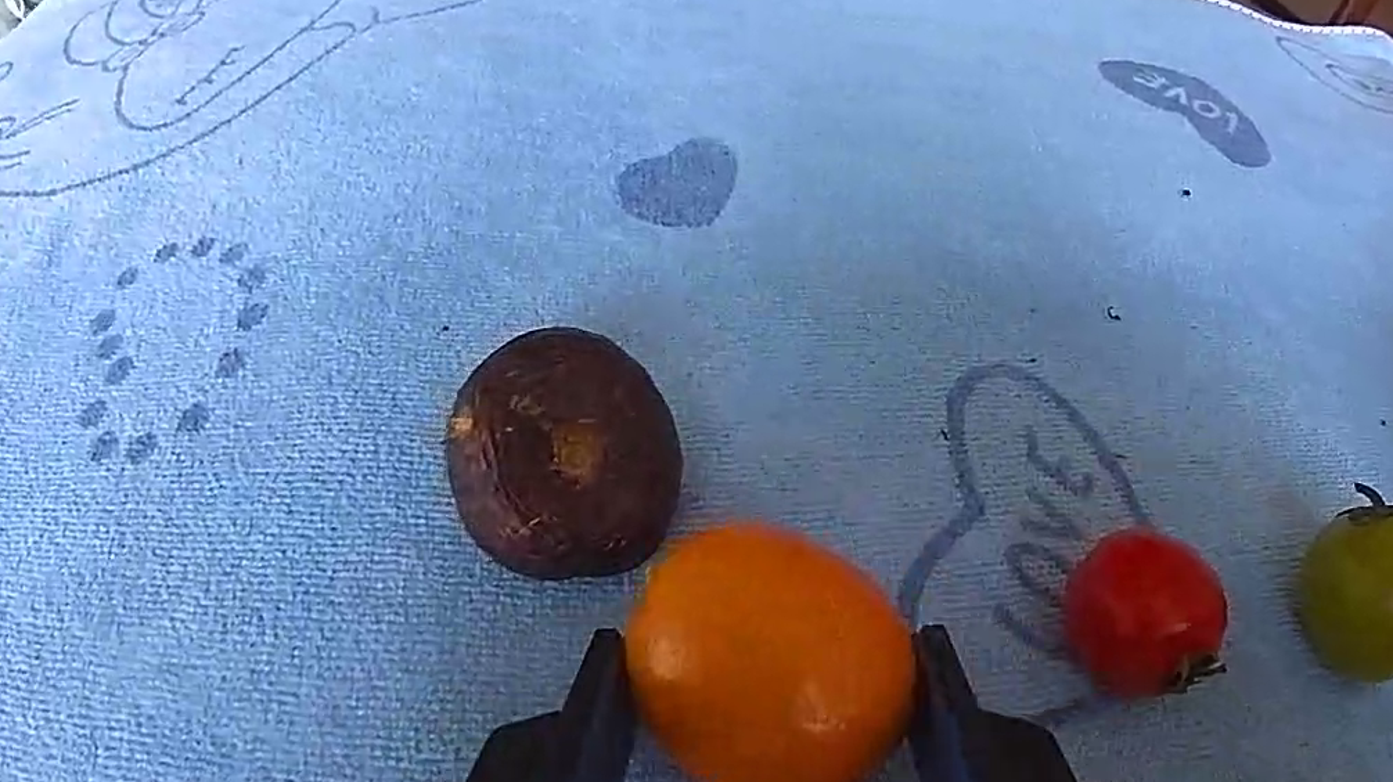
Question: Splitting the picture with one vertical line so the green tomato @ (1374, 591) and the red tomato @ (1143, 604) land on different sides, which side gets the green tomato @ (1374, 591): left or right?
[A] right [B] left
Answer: [A] right

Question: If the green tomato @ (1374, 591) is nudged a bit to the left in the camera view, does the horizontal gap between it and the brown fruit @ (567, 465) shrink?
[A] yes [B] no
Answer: [A] yes

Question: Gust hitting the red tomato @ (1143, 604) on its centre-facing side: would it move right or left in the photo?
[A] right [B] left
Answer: [A] right

